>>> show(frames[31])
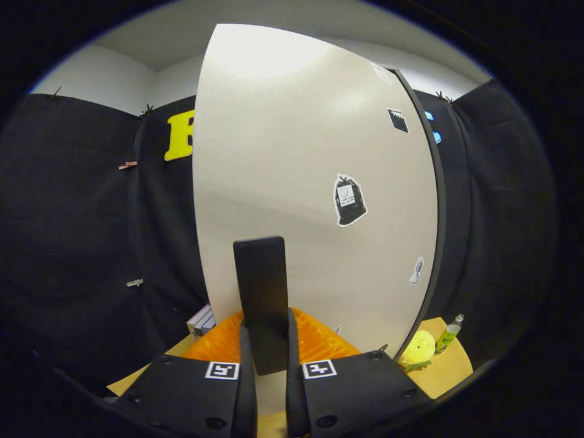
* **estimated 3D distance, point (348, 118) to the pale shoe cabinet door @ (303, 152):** 6 cm
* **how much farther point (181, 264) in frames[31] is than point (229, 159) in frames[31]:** 52 cm
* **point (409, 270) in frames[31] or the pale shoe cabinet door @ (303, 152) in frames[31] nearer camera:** the pale shoe cabinet door @ (303, 152) in frames[31]
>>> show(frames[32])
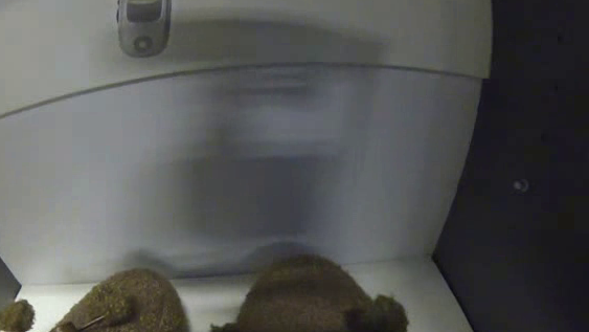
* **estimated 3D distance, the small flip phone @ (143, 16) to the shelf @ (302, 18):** 7 cm
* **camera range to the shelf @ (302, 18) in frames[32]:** 15 cm
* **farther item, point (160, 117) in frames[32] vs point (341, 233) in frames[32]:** point (341, 233) in frames[32]
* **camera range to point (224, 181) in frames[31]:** 12 cm
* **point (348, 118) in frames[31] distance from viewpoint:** 14 cm
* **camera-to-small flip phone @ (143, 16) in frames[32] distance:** 14 cm
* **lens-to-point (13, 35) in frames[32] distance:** 12 cm
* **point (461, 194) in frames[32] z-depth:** 21 cm
